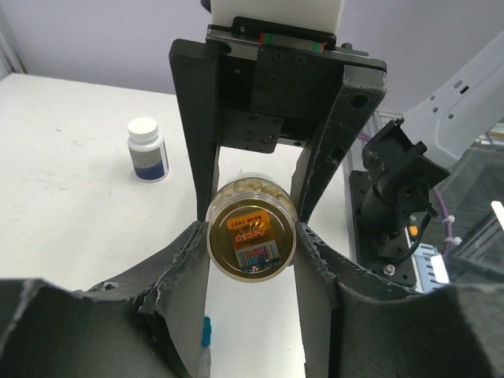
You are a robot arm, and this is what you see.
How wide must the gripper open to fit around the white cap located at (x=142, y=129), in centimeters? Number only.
3.8
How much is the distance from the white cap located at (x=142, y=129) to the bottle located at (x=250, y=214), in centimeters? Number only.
32.7
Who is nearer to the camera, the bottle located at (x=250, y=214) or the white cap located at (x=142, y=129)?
bottle
